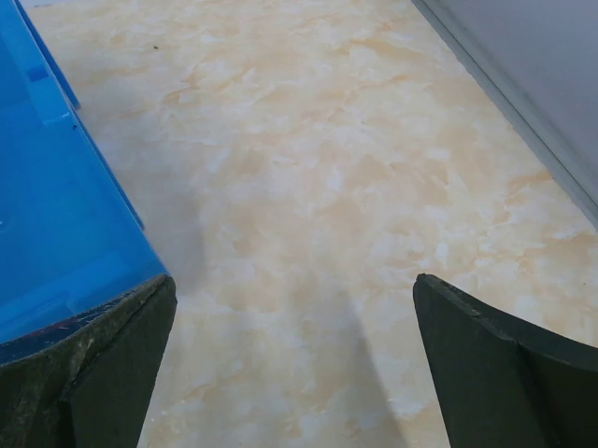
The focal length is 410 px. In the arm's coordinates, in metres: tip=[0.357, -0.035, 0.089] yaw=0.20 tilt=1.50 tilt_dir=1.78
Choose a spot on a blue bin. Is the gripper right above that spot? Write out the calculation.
Blue bin: at (31, 247)
Where the gripper would land: (303, 350)
Gap right in the image ≈ -0.165 m
Gap up in the image ≈ 0.061 m
Image right, in the arm's axes = (cos(yaw), sin(yaw)) = (cos(0.20), sin(0.20)) = (0.980, 0.199)
Image up, in the arm's axes = (-sin(yaw), cos(yaw)) = (-0.199, 0.980)
Move = gap right × image right + gap up × image up = -0.165 × (0.980, 0.199) + 0.061 × (-0.199, 0.980) = (-0.174, 0.027) m
Goal = tip + move = (0.357, -0.035) + (-0.174, 0.027) = (0.183, -0.008) m
Distance to move = √((-0.174)² + 0.027²) = 0.176 m
Lined up (within 0.02 m)? 0.176 ≥ 0.02, so no
